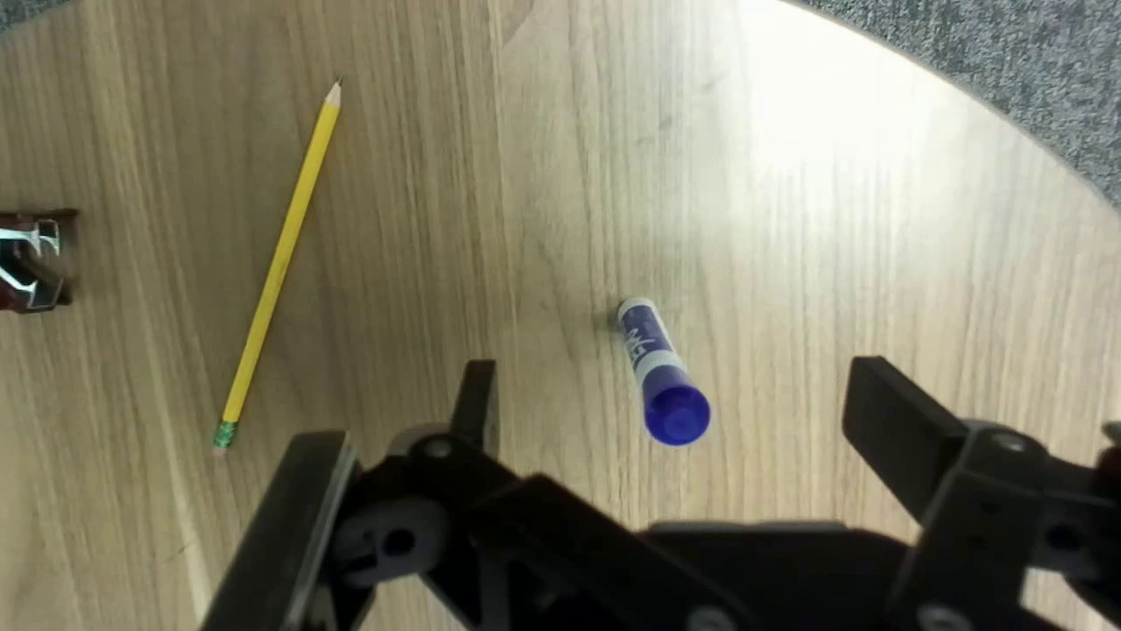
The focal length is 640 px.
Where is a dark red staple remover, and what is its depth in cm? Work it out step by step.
Pixel: (31, 264)
Opposite edges: (38, 211), (38, 312)
Apparent size = 312 − 211 = 101 px
Real size ≈ 4.6 cm
Depth = focal length × real size / apparent size = 640 × 4.6 / 101 = 29.1 cm
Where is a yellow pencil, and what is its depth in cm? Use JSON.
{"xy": [280, 264], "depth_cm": 29.8}
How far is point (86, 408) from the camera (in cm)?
31.9
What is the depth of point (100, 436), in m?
0.322
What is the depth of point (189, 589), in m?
0.339
